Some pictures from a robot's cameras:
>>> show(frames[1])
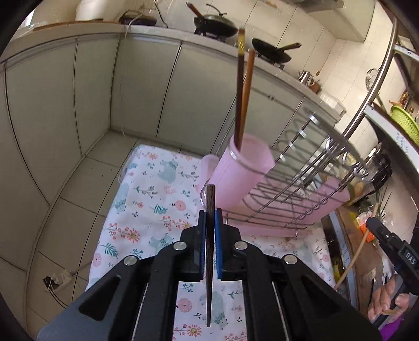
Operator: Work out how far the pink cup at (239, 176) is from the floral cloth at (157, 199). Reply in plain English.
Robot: The vector from the pink cup at (239, 176) to the floral cloth at (157, 199) has a length of 16.3 cm.
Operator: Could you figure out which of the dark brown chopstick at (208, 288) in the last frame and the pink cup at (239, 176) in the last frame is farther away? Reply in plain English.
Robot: Seen from the camera, of the dark brown chopstick at (208, 288) in the last frame and the pink cup at (239, 176) in the last frame the further one is the pink cup.
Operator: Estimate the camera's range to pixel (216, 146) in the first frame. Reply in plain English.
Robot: Pixel (216, 146) in the first frame has a depth from the camera of 110.7 cm.
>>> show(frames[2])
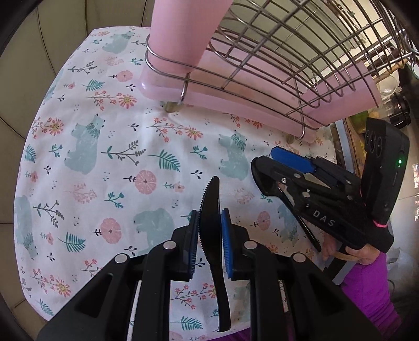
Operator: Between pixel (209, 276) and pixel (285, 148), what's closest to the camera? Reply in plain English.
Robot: Measured from the camera, the closer of pixel (209, 276) and pixel (285, 148) is pixel (209, 276).
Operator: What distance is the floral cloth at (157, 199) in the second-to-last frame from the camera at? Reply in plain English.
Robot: The distance between the lens and the floral cloth at (157, 199) in the second-to-last frame is 27.5 cm.
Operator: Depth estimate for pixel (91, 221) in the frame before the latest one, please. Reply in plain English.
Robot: From the look of it, pixel (91, 221) in the frame before the latest one is 58.6 cm from the camera.
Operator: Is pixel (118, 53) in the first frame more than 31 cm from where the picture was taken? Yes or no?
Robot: yes
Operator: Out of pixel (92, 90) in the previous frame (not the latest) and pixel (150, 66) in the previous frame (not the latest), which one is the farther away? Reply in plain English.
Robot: Checking pixel (92, 90) in the previous frame (not the latest) against pixel (150, 66) in the previous frame (not the latest), the farther from the camera turns out to be pixel (150, 66) in the previous frame (not the latest).
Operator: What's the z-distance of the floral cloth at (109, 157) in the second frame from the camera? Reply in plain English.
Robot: Seen from the camera, the floral cloth at (109, 157) in the second frame lies at a depth of 11.1 cm.
